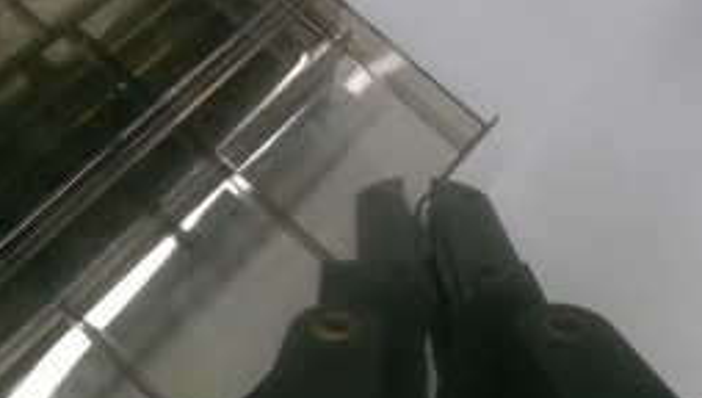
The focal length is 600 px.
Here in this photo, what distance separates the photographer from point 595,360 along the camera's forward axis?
0.211ft

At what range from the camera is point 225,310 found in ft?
0.92

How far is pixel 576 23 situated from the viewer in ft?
1.16

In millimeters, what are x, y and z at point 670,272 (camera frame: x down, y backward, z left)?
(38, -311, -168)

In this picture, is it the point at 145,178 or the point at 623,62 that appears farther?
the point at 623,62

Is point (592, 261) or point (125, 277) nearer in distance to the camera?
point (125, 277)

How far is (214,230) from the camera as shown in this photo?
29.1 cm

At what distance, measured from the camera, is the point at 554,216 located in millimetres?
314

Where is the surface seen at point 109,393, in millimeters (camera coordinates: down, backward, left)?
(85, -264, 106)

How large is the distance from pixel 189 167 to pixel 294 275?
0.263ft

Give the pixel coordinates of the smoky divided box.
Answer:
(51, 181)

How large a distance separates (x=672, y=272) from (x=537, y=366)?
0.947ft

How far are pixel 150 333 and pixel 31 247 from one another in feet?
0.32

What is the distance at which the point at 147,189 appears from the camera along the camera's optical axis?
21.7cm

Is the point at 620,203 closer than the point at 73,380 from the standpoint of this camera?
No

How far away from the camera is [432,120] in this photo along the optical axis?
1.038 feet

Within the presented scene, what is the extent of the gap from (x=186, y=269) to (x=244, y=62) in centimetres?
11.5

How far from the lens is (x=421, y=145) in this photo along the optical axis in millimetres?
318
